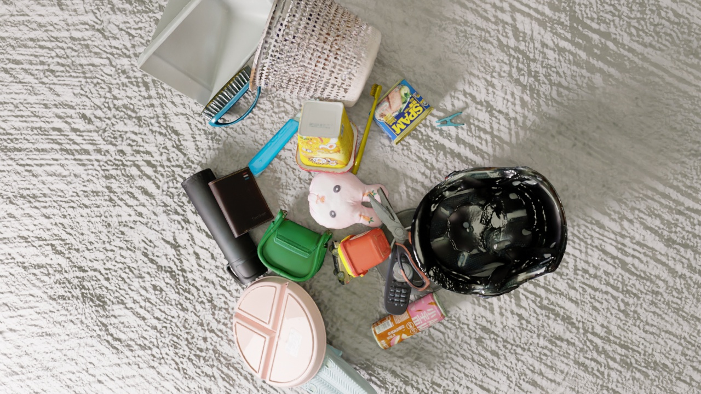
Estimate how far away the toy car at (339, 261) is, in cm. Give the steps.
Edge pixels: (331, 241), (347, 283)
Actual span across the view ≈ 9.2 cm
Apparent span = √((347 − 331)² + (283 − 241)²) = 45 px
Focal length ≈ 500 px
Distance from the camera = focal length × actual span / apparent span = 500 × 9.2 / 45 = 102.2 cm
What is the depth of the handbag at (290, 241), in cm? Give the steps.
Edge pixels: (263, 234), (323, 262)
Actual span across the view ≈ 13.3 cm
Apparent span = √((323 − 263)² + (262 − 234)²) = 66 px
Distance from the camera = focal length × actual span / apparent span = 500 × 13.3 / 66 = 100.8 cm
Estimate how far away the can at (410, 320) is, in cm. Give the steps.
Edge pixels: (375, 339), (440, 304)
Actual span across the view ≈ 14.8 cm
Apparent span = √((440 − 375)² + (339 − 304)²) = 74 px
Distance from the camera = focal length × actual span / apparent span = 500 × 14.8 / 74 = 100.0 cm
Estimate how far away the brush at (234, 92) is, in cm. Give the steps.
Edge pixels: (203, 115), (250, 68)
Actual span across the view ≈ 13.4 cm
Apparent span = √((250 − 203)² + (115 − 68)²) = 66 px
Distance from the camera = focal length × actual span / apparent span = 500 × 13.4 / 66 = 101.5 cm
